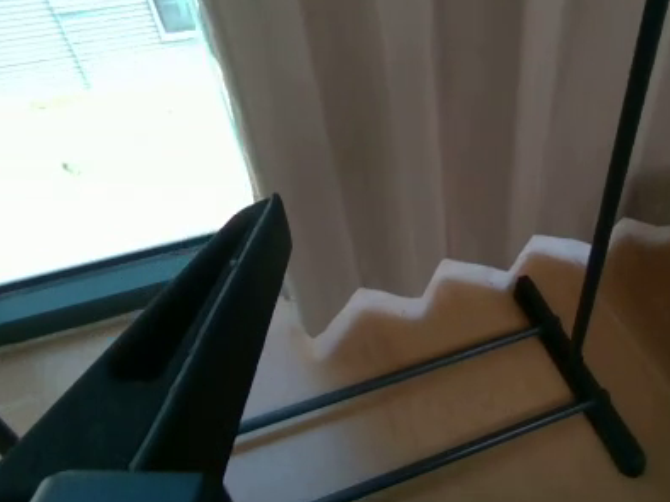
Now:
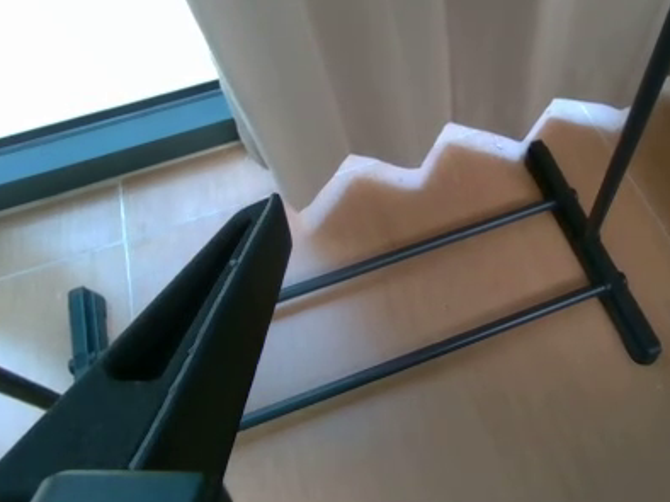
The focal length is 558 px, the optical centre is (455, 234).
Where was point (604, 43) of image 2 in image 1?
[575, 193]
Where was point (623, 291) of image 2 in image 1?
[607, 407]
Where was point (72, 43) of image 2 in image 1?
[131, 193]
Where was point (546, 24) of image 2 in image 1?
[526, 177]
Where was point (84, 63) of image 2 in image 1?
[136, 210]
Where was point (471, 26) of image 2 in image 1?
[464, 179]
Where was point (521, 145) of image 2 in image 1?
[507, 276]
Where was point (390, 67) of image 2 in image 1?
[397, 210]
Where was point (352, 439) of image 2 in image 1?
out of view
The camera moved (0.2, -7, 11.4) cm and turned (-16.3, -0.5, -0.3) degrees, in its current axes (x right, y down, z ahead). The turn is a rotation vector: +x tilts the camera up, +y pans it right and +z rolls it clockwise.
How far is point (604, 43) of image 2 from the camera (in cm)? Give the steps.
Match in image 1: (575, 193)
Lens distortion: small
Corrected for the turn = (575, 193) rotated by (16.3, 0.5, 0.3) degrees = (589, 26)
Parallax in y = 26 - 43 = -17 px
Pixels from centre = 26 - 234 = -208 px
Depth = (focal length * move down - pixels from centre * move ahead) / parallax = (558 * (-7) - (-208) * 11.4) / (-17) = (-3906 - (-2371.2)) / (-17) = -1534.8 / (-17) = 90.3 cm
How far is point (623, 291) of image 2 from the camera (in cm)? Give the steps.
Match in image 1: (607, 407)
Lens distortion: small
Corrected for the turn = (607, 407) rotated by (16.3, 0.5, 0.3) degrees = (605, 244)
Parallax in y = 244 - 291 = -47 px
Pixels from centre = 244 - 234 = 10 px
Depth = (focal length * move down - pixels from centre * move ahead) / parallax = (558 * (-7) - 10 * 11.4) / (-47) = (-3906 - 114) / (-47) = -4020 / (-47) = 85.5 cm
